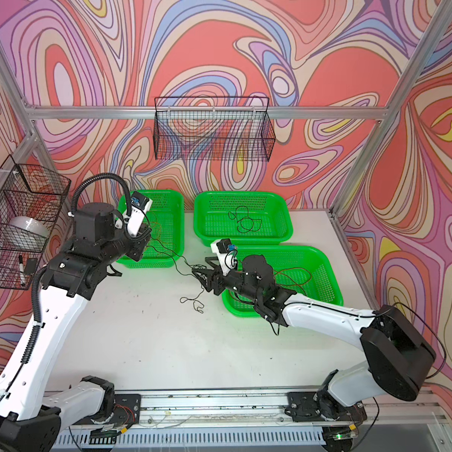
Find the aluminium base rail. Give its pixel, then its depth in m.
(262, 421), 0.731 m
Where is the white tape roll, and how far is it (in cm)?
(23, 230), 70.6 cm
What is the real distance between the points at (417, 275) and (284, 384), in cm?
50.9
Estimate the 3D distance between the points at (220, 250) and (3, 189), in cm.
61.8
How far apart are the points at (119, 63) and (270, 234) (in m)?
0.820
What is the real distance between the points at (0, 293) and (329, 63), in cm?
120.2
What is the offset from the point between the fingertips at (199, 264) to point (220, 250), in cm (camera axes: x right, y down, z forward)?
5.2, -4.6, -10.0
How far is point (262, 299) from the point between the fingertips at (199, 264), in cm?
22.5
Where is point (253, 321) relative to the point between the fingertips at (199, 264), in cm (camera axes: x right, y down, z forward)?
18.2, 19.8, 10.4
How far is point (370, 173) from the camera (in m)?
1.059
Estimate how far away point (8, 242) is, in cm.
73.9
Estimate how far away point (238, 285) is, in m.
0.712
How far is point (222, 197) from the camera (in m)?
1.192
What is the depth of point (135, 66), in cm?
84.6
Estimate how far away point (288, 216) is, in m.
1.100
